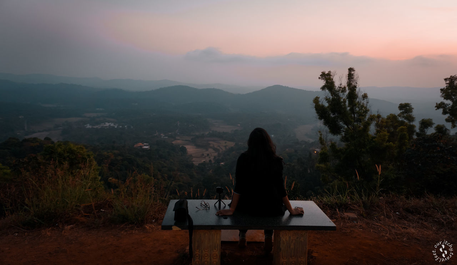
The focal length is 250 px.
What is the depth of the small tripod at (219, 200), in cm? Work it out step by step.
Edge pixels: (217, 186), (221, 209)
Actual size ≈ 23.9 cm
Size in the image = sqrt((221 - 217)^2 + (209 - 186)^2) = 23 px
Depth = focal length * actual size / size in the image = 250 * 23.9 / 23 = 259.8 cm
